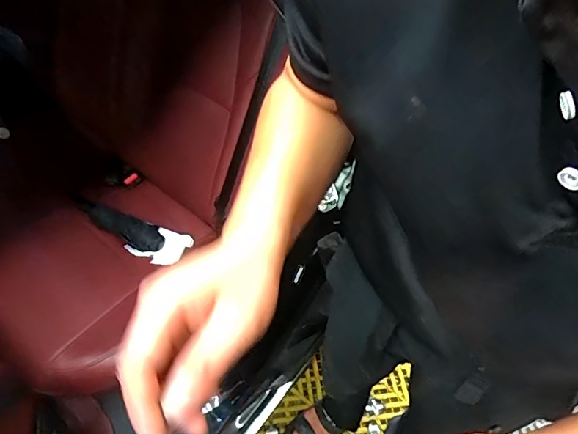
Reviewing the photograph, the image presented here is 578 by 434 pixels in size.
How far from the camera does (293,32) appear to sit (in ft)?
1.119

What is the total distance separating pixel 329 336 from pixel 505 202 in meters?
0.644

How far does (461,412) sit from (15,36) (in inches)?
62.45

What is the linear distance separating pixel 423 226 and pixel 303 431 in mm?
1133

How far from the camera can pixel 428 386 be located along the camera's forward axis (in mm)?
659

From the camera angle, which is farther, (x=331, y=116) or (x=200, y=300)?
(x=331, y=116)

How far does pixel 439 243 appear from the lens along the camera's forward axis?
28.2cm

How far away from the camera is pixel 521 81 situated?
7.32 inches

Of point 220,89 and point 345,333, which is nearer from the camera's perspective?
point 345,333

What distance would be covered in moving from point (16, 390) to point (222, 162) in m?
0.879

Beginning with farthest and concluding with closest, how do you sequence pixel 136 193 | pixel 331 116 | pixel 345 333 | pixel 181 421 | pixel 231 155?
pixel 136 193, pixel 231 155, pixel 345 333, pixel 331 116, pixel 181 421

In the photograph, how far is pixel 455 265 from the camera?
0.941 ft

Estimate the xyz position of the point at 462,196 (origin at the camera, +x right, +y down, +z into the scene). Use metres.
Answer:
(0.101, -0.012, 0.238)

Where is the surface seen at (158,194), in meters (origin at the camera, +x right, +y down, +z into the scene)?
(-0.394, -0.067, 1.233)

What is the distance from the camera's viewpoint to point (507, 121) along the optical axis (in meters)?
0.201

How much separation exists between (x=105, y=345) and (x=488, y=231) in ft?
2.687

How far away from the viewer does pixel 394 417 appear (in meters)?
1.298

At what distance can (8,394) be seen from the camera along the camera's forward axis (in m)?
1.121

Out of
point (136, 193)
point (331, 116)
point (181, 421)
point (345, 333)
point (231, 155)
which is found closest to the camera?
point (181, 421)

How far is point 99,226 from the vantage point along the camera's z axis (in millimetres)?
1037

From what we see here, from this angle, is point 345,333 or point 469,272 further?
point 345,333

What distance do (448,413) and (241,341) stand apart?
1.807 ft

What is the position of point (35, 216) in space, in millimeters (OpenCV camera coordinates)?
(-806, -1, 1303)
